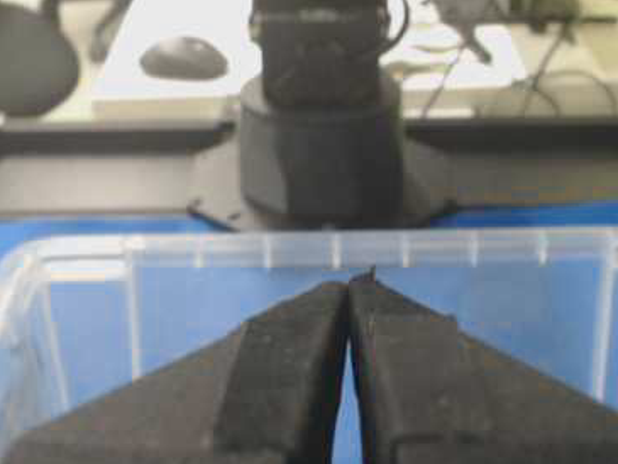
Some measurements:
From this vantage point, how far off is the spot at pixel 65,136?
88.6 cm

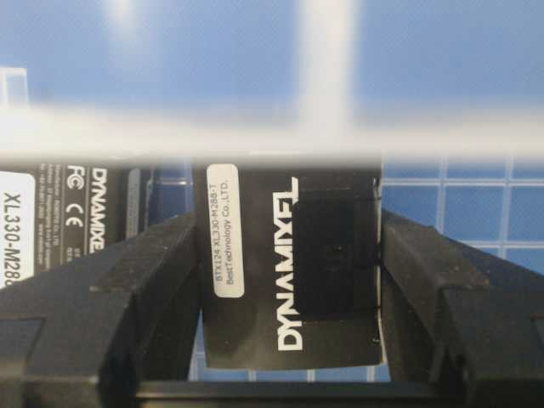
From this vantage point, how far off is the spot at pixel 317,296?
13.7 cm

